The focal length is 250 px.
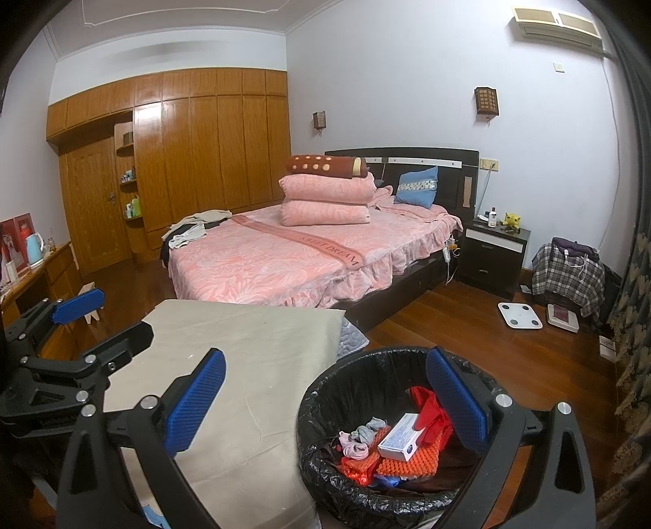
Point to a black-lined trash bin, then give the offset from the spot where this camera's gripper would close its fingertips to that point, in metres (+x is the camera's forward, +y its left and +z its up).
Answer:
(325,394), offset (0.263, 0.002, -0.163)

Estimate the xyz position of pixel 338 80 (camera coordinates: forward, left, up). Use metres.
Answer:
(2.394, -0.158, 2.453)

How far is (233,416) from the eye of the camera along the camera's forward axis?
354 millimetres

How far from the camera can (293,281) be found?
0.962m

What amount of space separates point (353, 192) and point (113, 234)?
3346mm

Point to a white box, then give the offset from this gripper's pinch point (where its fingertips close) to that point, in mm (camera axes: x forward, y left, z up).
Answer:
[398,441], offset (221, -124, -246)

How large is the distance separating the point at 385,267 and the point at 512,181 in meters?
1.379

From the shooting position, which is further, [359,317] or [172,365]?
[359,317]

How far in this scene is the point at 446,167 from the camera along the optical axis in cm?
182.8

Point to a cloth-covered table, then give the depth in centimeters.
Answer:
[252,346], 52.6 centimeters

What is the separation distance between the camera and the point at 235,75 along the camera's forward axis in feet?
8.225

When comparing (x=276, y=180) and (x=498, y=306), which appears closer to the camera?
(x=498, y=306)

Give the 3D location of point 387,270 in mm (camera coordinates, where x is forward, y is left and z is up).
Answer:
(1271, -317, 37)

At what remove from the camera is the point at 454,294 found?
1.616 m

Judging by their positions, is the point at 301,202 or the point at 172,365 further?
the point at 301,202

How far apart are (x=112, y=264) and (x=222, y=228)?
8.202ft

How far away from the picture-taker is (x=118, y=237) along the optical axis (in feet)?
8.542

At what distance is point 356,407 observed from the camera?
0.444 meters

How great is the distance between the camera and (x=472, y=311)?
141.3 cm

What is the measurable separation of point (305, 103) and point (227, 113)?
44.00 inches
